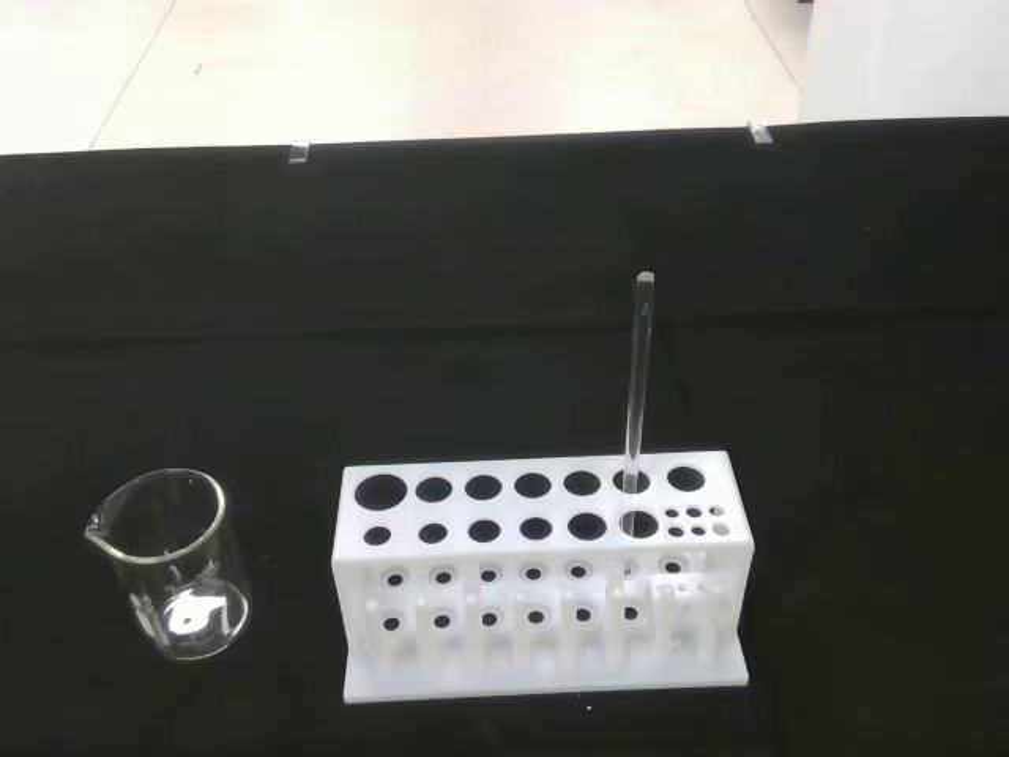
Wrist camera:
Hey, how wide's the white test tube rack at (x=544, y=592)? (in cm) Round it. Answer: ~13 centimetres
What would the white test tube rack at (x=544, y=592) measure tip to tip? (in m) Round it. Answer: ~0.23 metres
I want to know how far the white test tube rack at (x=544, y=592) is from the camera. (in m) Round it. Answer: ~0.55 metres
